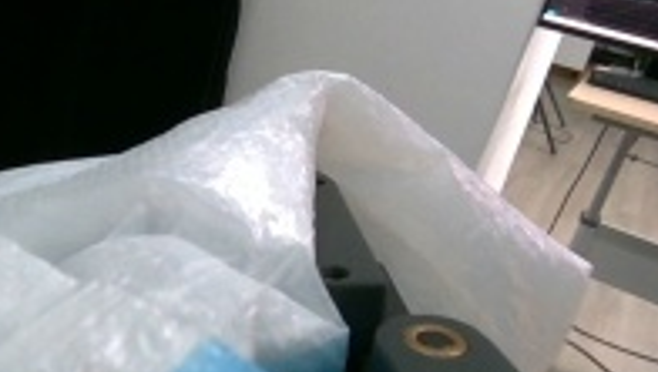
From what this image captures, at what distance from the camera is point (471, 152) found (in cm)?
187.2

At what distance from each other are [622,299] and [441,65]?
1.144 meters

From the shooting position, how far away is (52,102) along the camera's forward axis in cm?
164.2

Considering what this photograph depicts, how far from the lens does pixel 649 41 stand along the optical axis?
1756mm

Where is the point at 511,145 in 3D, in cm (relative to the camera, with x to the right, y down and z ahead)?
(53.0, -12.1, 231.8)

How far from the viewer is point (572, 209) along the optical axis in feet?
10.620

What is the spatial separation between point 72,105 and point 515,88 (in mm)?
1078

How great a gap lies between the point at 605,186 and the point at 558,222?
48.15 inches

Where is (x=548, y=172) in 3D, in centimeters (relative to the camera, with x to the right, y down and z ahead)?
(98.6, -6.3, 360.3)

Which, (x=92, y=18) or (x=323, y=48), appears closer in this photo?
(x=92, y=18)

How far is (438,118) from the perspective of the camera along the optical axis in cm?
187.9

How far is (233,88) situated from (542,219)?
58.56 inches

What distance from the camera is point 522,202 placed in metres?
3.135

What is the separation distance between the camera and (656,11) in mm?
1735

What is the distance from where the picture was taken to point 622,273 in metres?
1.914

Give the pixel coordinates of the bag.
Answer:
(159, 266)
